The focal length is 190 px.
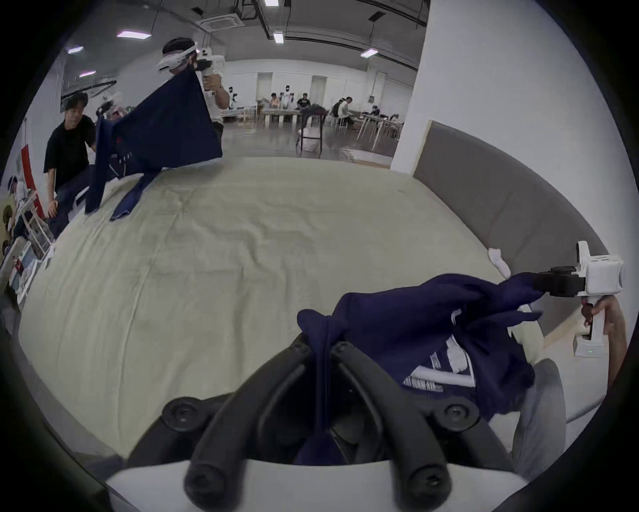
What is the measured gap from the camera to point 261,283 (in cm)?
33.9

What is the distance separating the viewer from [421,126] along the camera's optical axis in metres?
1.008

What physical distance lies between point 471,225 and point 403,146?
0.961 meters

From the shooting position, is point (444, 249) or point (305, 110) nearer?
point (444, 249)

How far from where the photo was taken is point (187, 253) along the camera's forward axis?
0.355 m

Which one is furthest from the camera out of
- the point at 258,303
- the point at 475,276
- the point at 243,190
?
the point at 243,190

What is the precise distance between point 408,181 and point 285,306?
96.9cm

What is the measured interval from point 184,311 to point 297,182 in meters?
0.560

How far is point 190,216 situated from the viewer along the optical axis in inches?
17.45

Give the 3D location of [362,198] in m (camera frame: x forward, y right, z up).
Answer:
(0.650, 0.154, 0.211)

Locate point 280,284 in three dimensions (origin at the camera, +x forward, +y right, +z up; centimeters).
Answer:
(34.3, -7.3, -5.2)

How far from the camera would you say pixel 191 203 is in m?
0.491

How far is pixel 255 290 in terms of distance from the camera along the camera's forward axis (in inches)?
12.81

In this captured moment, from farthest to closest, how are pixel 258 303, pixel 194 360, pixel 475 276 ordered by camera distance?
pixel 475 276
pixel 258 303
pixel 194 360

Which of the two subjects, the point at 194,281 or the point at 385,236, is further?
the point at 385,236

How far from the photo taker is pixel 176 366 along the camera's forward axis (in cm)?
20.1

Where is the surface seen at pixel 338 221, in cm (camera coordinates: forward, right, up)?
(51.3, 5.3, 9.6)

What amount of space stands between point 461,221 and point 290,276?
80.8 centimetres

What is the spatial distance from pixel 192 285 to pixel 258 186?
419 millimetres

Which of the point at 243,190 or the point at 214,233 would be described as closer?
the point at 214,233

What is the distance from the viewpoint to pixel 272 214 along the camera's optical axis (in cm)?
49.5

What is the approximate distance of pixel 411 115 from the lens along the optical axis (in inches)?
42.49

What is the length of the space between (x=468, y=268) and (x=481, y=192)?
0.398 m
